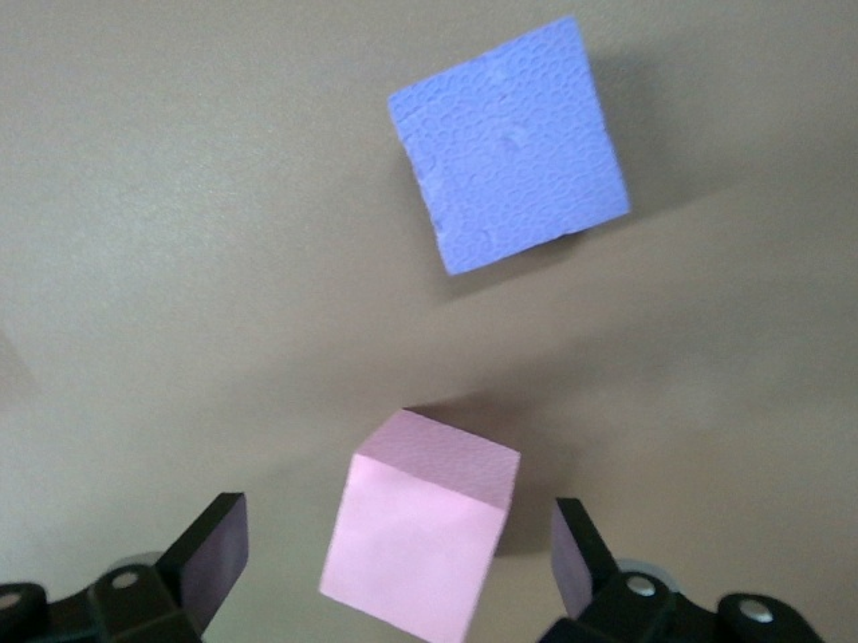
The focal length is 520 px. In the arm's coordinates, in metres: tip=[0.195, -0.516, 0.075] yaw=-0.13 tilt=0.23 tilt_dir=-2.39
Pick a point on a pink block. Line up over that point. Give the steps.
Pink block: at (424, 535)
Going straight down, the gripper lands at: (414, 483)
Offset right in the image ~ 0.004 m
Offset up in the image ~ -0.018 m
Image right, in the arm's axes = (cos(yaw), sin(yaw)) = (cos(-0.13), sin(-0.13)) = (0.992, -0.130)
Image up, in the arm's axes = (-sin(yaw), cos(yaw)) = (0.130, 0.992)
Move = offset right * image right + offset up * image up = 0.004 * (0.992, -0.130) + (-0.018) * (0.130, 0.992) = (0.002, -0.018) m
Target = tip + move = (0.195, -0.516) + (0.002, -0.018) = (0.197, -0.534) m
Length of the move = sqrt(0.002**2 + (-0.018)**2) = 0.018 m
Lined up before moving (within 0.02 m)? 0.018 < 0.02, so yes
